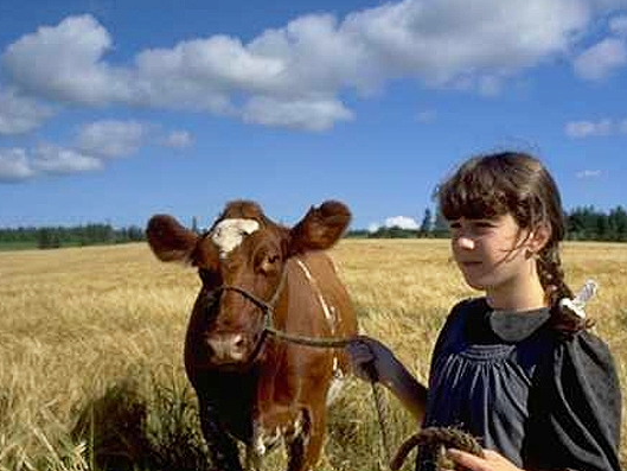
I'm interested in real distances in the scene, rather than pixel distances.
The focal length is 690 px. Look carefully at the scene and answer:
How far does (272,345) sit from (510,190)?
243 cm

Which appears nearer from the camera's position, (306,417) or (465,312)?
(465,312)

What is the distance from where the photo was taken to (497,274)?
6.48 feet

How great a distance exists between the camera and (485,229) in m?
1.99

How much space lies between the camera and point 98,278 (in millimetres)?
33290

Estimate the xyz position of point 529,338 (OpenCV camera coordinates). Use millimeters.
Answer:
(599, 287, 1913)

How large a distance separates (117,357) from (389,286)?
15.0 metres

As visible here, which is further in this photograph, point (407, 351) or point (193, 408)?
point (407, 351)

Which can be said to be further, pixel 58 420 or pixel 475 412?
pixel 58 420

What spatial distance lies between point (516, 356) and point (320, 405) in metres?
2.81

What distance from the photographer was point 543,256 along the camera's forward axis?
80.2 inches

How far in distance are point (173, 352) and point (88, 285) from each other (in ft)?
76.4

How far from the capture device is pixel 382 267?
35.1 m

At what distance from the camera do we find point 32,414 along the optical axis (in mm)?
4536

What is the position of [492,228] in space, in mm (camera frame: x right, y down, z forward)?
(511, -20, 1971)

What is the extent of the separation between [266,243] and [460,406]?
83.7 inches

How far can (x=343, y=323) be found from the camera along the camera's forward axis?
19.4ft

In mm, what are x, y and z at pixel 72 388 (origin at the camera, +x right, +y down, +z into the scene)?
(-1827, 1162, 5163)

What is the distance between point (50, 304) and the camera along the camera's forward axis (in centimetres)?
1323

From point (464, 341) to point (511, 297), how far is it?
8.1 inches

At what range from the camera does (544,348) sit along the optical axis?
186 cm

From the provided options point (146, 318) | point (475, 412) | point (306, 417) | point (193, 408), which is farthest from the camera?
point (146, 318)

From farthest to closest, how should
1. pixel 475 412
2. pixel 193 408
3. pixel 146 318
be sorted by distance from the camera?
pixel 146 318 > pixel 193 408 > pixel 475 412
